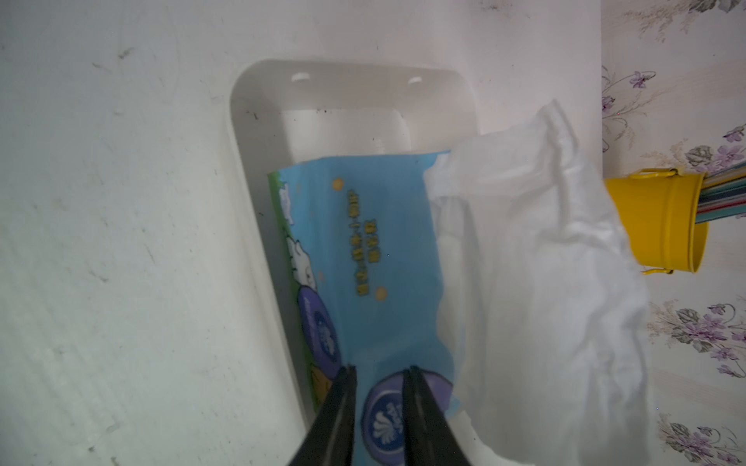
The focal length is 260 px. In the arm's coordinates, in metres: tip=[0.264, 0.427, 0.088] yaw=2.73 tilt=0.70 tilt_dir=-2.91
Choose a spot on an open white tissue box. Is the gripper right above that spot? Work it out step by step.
Open white tissue box: at (242, 201)
Spot straight below the gripper: (376, 380)
Error right in the image ~ -0.034 m
Error up in the image ~ 0.062 m
Image right, in the arm's axes = (cos(yaw), sin(yaw)) = (cos(2.73), sin(2.73)) = (-0.916, 0.400)
Image up, in the arm's axes = (-sin(yaw), cos(yaw)) = (-0.400, -0.916)
Move = error right * image right + error up * image up = -0.034 * (-0.916, 0.400) + 0.062 * (-0.400, -0.916) = (0.006, -0.070) m
Goal = tip + move = (0.264, 0.427) + (0.006, -0.070) = (0.270, 0.357) m
Distance to move = sqrt(0.006**2 + (-0.070)**2) = 0.070 m
Lined up (within 0.02 m)? 0.070 >= 0.02, so no
